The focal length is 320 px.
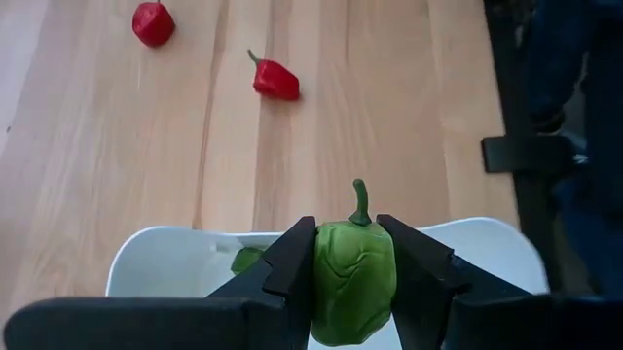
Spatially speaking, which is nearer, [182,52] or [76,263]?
[76,263]

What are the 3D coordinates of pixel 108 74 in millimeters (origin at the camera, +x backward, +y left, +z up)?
(-289, 190, 96)

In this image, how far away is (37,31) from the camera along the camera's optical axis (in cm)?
31.5

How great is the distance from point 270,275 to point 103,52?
33.3 centimetres

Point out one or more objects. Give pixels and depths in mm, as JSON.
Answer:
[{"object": "green pepper", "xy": [352, 277], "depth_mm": 82}]

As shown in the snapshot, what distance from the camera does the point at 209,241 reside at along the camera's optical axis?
0.608 feet

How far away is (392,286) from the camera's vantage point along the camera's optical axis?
3.36 inches

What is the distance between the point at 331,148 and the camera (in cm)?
24.3

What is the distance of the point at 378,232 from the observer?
0.090 m

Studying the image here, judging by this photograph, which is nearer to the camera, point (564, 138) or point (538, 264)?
point (538, 264)

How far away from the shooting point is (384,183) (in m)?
0.230

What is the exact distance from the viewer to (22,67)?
0.996 ft

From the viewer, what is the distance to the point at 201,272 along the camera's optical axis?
0.227m

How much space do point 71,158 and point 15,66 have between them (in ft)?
0.425

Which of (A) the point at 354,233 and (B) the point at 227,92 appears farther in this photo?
(B) the point at 227,92

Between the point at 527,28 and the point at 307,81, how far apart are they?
178mm

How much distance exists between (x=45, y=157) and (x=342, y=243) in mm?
308

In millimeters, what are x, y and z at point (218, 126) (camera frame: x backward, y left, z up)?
(-259, 79, 42)
